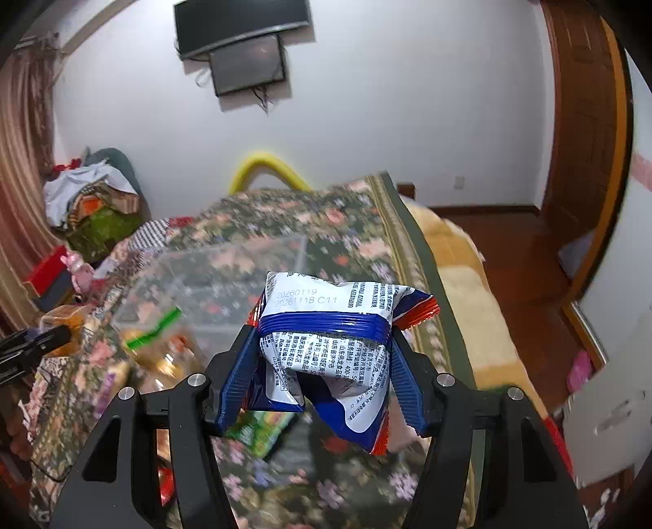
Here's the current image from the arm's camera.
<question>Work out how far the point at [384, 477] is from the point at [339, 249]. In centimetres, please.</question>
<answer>The distance is about 33.9 cm.</answer>
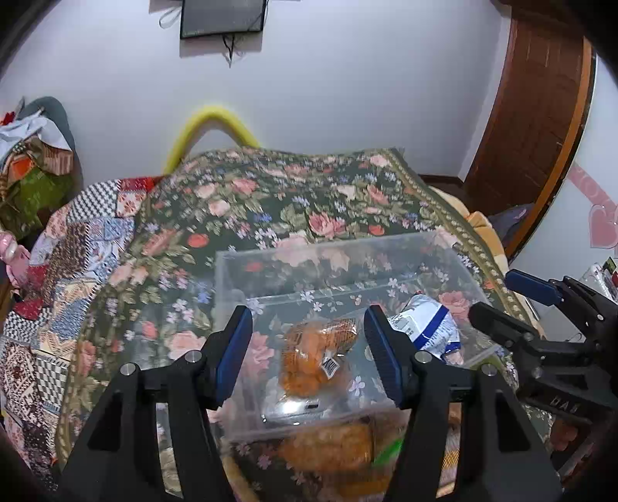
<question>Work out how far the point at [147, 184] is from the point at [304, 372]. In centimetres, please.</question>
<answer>The distance is about 72.7 cm.</answer>
